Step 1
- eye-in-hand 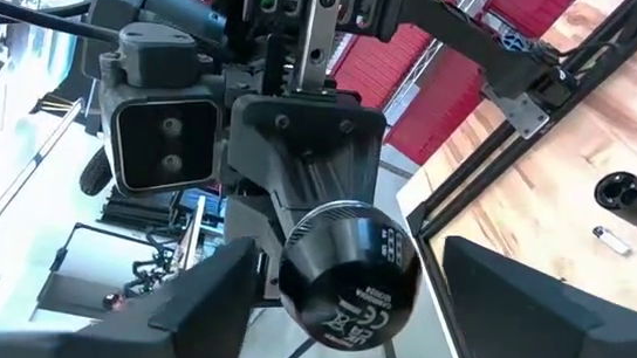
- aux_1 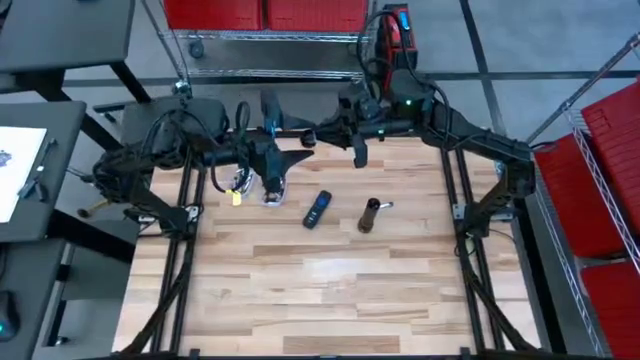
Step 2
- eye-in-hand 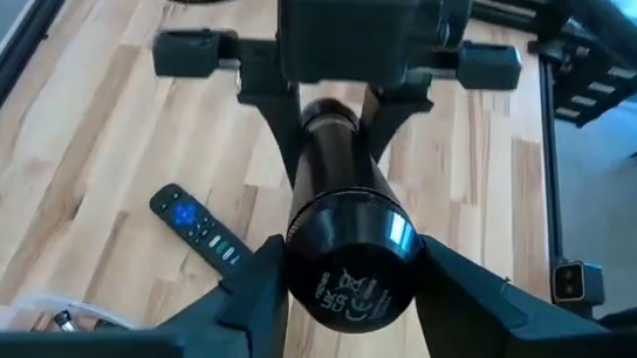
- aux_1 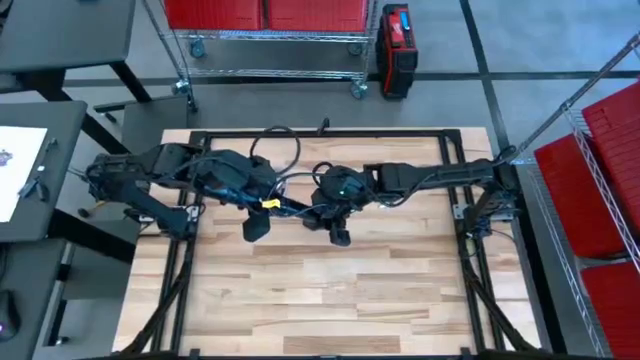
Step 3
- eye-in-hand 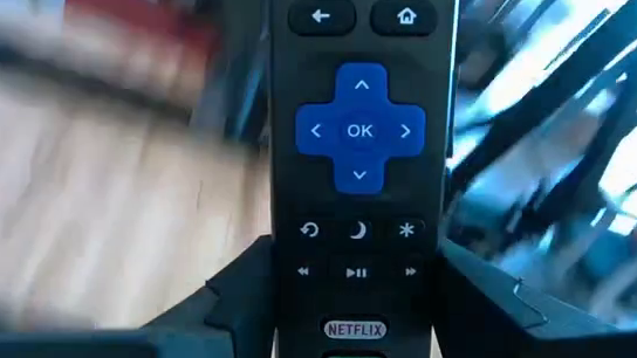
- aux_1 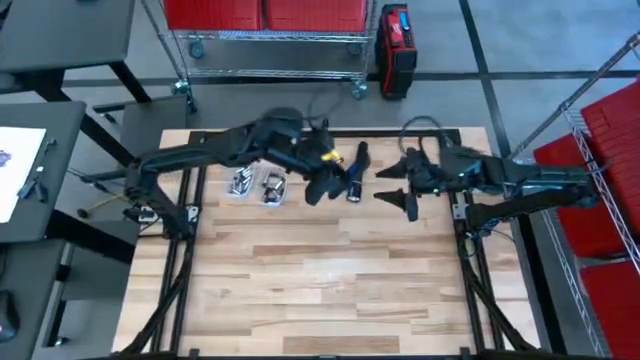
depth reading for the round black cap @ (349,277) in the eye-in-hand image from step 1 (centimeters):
10
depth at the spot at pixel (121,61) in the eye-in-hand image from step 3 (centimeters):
65
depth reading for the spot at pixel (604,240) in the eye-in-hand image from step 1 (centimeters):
49
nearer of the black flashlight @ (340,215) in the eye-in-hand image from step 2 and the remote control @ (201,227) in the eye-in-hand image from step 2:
black flashlight
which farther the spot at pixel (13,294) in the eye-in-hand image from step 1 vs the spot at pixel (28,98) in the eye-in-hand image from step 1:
spot at pixel (28,98) in the eye-in-hand image from step 1
